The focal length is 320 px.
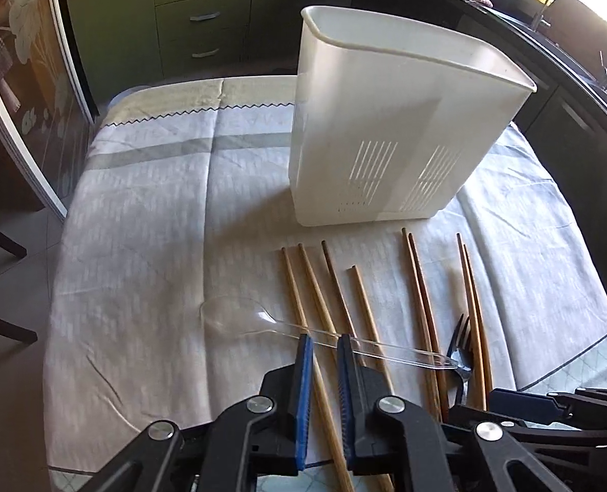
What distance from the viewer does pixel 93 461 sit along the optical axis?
14.4 cm

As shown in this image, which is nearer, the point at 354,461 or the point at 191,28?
the point at 354,461

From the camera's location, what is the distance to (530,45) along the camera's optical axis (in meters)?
0.566

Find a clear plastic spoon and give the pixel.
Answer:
(234, 314)

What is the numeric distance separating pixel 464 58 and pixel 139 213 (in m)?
0.286

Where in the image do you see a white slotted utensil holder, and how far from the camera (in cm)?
(403, 138), 17.5 cm

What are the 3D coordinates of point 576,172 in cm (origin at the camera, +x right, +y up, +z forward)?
(73.0, 21.9, 59.6)

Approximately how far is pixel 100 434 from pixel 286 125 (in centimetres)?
32.8

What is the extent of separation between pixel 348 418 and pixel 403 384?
0.472 ft

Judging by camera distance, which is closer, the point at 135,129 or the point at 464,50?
the point at 464,50

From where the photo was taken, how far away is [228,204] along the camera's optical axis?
260mm

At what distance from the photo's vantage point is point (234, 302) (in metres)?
0.218

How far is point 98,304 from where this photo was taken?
203 mm

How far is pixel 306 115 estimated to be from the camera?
16.2 centimetres

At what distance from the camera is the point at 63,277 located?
8.22 inches

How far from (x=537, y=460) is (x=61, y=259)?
32.1 centimetres

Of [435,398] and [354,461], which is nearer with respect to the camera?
[354,461]

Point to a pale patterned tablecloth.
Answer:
(147, 240)

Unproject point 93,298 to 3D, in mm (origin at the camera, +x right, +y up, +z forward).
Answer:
(-166, -37, 205)

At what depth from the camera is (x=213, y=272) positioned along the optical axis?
0.747ft
